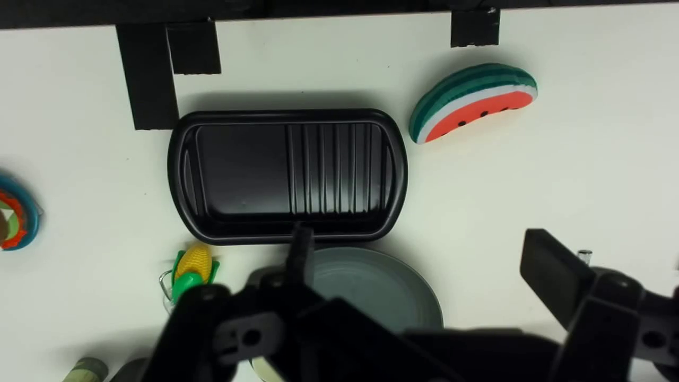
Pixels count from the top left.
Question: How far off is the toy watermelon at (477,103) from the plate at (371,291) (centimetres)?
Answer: Somewhere around 26.6 centimeters.

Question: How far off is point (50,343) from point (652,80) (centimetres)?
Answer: Somewhere around 80.2 centimeters.

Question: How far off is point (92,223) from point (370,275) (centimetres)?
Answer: Somewhere around 34.2 centimeters.

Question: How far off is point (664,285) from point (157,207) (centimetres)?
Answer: Somewhere around 65.6 centimeters.

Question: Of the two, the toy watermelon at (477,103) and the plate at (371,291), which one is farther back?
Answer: I'd go with the plate.

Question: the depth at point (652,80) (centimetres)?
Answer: Estimated at 42.1 centimeters.

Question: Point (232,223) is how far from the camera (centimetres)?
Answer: 46.3 centimeters or so.

